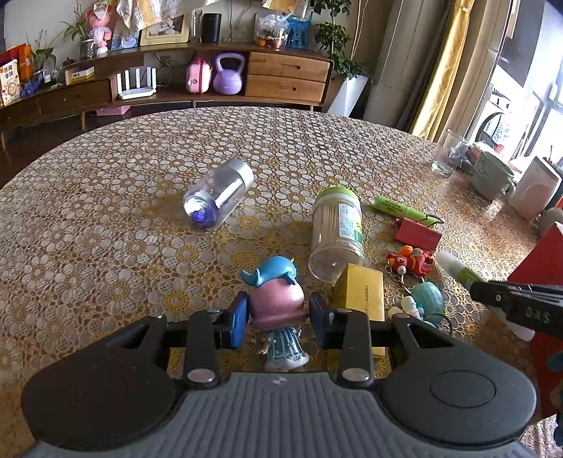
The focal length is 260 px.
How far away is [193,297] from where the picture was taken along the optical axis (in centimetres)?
18.5

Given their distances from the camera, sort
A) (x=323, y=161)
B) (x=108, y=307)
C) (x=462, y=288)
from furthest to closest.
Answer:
(x=323, y=161) > (x=462, y=288) > (x=108, y=307)

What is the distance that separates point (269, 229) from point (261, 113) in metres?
0.299

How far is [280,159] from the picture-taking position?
1.115ft

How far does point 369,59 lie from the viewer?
1474 millimetres

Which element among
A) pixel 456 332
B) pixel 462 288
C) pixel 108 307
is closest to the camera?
pixel 108 307

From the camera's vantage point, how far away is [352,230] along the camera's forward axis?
19.9cm

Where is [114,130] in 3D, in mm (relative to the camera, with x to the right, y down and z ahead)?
(-269, -169, 346)

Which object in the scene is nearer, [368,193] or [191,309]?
[191,309]

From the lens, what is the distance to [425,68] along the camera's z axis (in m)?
1.250

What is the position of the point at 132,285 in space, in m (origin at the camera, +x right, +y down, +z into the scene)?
(-0.114, 0.040, 0.181)

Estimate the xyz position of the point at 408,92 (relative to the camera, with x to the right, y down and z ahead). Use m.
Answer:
(0.872, -0.954, 1.438)

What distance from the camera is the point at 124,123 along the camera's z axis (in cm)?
36.8

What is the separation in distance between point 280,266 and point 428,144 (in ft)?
1.872

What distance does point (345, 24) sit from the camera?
1.291 metres

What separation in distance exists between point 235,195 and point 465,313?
25.7 cm

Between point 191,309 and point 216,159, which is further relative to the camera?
point 216,159

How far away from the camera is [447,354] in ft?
0.197

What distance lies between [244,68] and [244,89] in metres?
0.141

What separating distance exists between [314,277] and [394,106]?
1783 mm

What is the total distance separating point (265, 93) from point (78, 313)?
1582 mm

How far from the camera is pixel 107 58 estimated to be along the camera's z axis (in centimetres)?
108.0

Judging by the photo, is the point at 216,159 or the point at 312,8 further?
the point at 312,8
